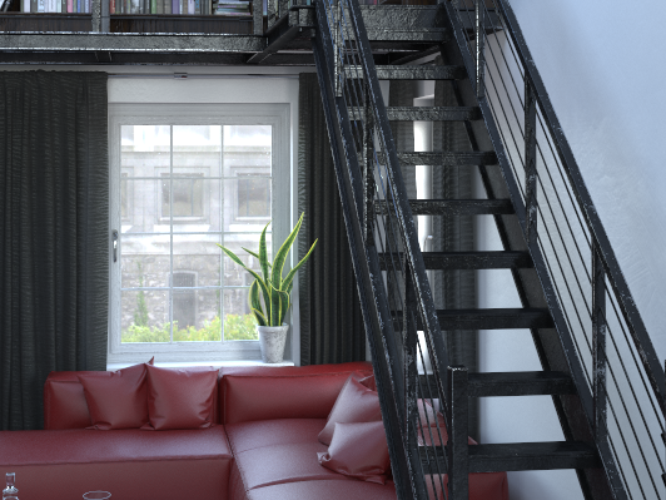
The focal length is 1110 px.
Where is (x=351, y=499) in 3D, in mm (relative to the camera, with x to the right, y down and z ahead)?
(73, 1064, 4941)

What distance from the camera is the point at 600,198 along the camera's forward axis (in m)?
3.97

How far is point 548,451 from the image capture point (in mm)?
3349

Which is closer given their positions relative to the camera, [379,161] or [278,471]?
[379,161]

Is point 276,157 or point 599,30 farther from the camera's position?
point 276,157

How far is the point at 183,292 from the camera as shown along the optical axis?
6933 millimetres

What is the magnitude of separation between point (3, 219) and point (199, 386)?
1.53 metres

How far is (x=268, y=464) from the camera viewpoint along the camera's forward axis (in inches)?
218

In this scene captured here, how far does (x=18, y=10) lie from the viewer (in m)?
6.46

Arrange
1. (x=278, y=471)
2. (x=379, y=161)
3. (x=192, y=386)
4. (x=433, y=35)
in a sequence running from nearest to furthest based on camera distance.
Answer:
(x=379, y=161), (x=433, y=35), (x=278, y=471), (x=192, y=386)

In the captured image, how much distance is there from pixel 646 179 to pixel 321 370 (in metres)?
3.34

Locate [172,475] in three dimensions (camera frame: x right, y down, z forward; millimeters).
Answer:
(-822, 1139, 5769)

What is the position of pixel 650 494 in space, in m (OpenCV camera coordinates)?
(1.00, 0.77, 3.69)

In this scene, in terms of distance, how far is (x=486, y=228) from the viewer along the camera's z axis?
5.24m

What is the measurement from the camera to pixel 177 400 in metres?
6.20

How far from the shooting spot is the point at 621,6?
373 centimetres

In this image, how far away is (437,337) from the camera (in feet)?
9.69

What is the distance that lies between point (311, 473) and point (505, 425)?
3.10 feet

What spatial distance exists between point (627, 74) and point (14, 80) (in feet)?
13.0

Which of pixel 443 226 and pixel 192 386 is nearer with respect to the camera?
pixel 443 226

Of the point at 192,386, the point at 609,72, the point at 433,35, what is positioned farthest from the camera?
the point at 192,386

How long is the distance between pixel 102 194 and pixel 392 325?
139 inches

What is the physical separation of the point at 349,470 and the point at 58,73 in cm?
290
